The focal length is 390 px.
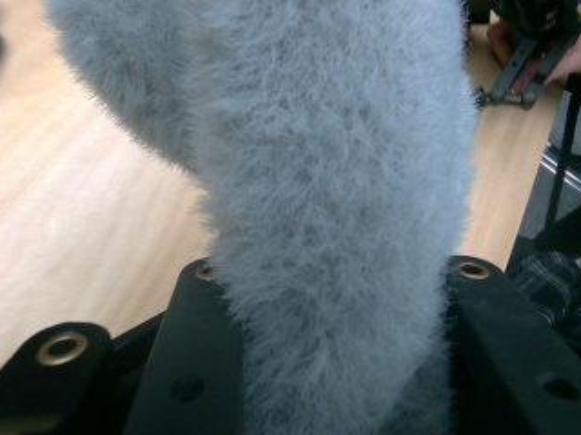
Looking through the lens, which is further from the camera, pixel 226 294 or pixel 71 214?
pixel 71 214

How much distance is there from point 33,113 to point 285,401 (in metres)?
0.27

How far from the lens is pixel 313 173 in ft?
0.20

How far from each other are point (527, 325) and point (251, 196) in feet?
0.16

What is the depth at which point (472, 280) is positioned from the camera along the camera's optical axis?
77mm

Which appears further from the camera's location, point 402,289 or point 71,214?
point 71,214

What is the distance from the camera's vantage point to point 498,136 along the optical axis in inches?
13.91

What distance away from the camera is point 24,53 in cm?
26.5

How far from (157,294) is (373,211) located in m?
0.20

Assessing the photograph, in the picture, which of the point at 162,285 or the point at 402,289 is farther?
the point at 162,285

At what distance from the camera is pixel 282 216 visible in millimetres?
64

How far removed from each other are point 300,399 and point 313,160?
0.130 feet

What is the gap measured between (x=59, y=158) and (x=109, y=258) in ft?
0.24

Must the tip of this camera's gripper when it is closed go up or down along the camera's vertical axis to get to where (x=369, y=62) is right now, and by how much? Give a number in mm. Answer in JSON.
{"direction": "up", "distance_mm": 30}

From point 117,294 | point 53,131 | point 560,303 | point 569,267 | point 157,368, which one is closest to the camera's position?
point 157,368

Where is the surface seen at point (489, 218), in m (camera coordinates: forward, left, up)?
(0.319, -0.162, -0.001)

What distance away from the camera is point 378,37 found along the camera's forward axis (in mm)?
59

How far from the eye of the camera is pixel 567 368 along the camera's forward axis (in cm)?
5.3

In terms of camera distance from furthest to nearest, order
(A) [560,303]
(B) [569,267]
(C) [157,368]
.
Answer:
1. (B) [569,267]
2. (A) [560,303]
3. (C) [157,368]

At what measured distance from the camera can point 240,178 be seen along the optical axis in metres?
0.07

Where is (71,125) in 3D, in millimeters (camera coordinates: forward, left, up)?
(256, 143, 60)

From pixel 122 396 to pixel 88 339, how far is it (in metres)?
0.01

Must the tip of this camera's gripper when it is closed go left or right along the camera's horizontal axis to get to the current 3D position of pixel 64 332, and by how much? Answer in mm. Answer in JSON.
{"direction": "left", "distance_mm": 48}

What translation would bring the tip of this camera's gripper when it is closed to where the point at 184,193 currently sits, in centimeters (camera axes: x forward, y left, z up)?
(14.8, 8.1, 2.3)

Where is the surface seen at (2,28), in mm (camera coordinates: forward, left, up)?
(266, 197, 130)

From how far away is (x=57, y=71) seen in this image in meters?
0.27

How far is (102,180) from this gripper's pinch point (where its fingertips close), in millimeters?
192
